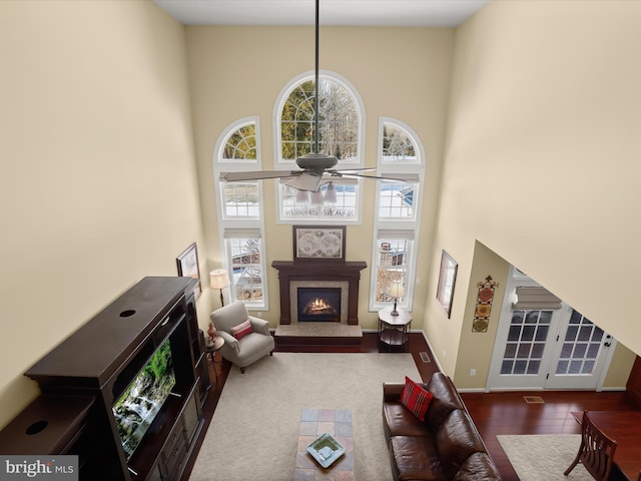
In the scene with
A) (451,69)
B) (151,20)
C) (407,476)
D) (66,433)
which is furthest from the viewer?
(451,69)

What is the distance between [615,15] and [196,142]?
5.62 meters

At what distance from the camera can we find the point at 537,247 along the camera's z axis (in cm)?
325

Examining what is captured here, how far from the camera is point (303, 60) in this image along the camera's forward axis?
5.59 meters

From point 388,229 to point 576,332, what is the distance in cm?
340

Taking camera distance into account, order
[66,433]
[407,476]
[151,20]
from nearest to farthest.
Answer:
[66,433] → [407,476] → [151,20]

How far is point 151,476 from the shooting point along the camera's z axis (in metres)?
3.38

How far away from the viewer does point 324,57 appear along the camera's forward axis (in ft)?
18.2

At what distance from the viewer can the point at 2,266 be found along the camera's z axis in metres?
2.37

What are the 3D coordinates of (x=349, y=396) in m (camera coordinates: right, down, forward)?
(0.45, 2.48, 5.33)

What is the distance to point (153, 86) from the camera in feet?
14.9

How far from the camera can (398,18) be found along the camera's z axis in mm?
5062

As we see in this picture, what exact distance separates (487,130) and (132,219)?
4.59m

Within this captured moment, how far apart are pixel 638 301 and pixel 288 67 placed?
5.42m

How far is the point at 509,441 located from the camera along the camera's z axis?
4.54 meters

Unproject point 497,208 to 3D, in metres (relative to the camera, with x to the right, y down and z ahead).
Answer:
(2.14, -0.38, 4.05)

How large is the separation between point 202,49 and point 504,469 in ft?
24.5

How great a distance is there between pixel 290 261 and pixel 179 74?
3.70 metres

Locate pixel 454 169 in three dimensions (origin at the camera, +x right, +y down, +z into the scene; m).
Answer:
(2.20, -1.16, 5.50)

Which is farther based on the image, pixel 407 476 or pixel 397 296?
pixel 397 296

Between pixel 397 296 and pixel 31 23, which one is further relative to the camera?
pixel 397 296

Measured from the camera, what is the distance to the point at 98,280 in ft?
11.2
